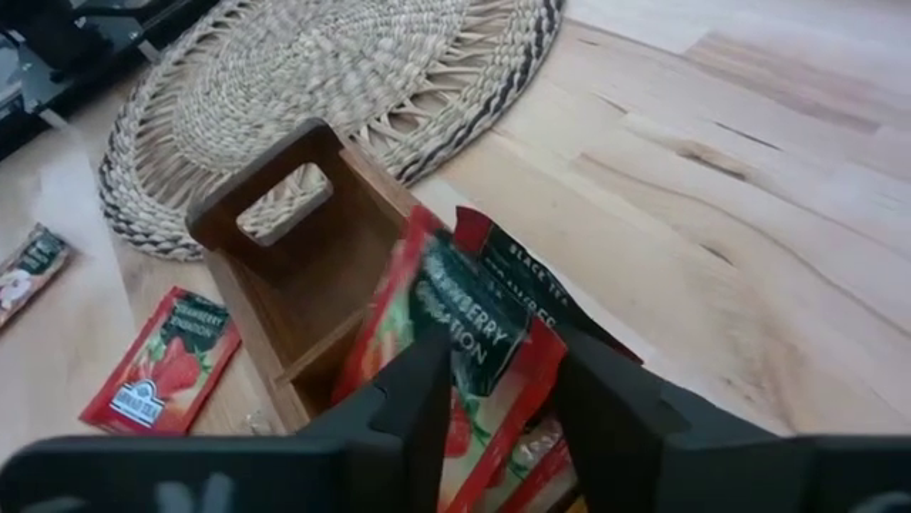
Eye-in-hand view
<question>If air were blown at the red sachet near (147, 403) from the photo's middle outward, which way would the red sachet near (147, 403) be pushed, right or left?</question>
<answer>left</answer>
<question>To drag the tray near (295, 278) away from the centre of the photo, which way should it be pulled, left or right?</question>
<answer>left</answer>
